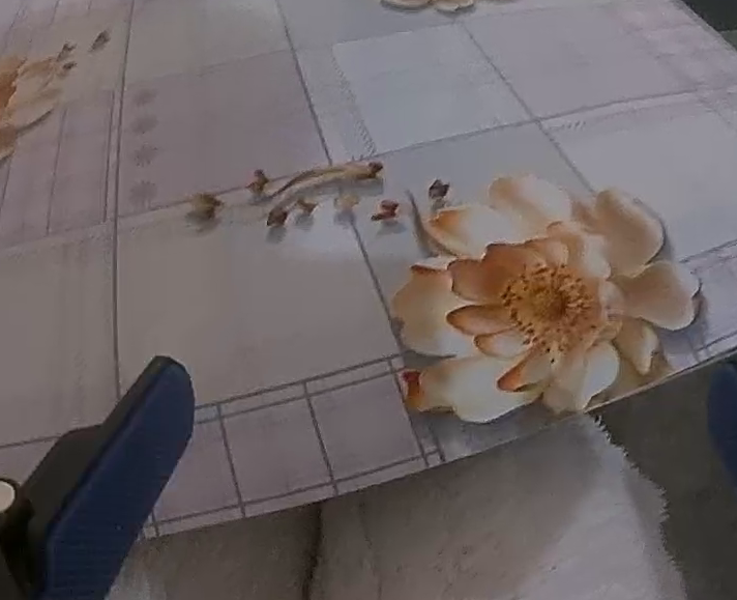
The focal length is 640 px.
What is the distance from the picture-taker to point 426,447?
7.74 inches

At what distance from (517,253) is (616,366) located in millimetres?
58

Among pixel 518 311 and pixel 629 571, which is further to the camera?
pixel 518 311

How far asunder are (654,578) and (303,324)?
151 millimetres

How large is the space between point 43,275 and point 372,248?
140 mm

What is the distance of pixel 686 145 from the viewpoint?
267 mm

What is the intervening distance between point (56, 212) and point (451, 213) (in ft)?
0.583

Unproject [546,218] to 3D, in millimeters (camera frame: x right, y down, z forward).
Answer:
(70, -32, 244)

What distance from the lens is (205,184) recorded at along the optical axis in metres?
0.271

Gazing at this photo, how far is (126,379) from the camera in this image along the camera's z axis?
0.216m

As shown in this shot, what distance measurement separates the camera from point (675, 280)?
0.722ft

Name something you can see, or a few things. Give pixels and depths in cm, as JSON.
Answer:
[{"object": "bench", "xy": [257, 77], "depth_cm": 31.7}]

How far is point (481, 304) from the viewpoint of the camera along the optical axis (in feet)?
0.728

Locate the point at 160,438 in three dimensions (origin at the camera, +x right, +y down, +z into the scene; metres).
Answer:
(-0.034, 0.023, 0.100)

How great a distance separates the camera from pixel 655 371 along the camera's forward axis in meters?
0.201

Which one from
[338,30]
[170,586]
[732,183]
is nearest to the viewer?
[170,586]

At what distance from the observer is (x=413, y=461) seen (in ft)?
0.634

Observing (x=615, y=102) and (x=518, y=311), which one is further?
(x=615, y=102)
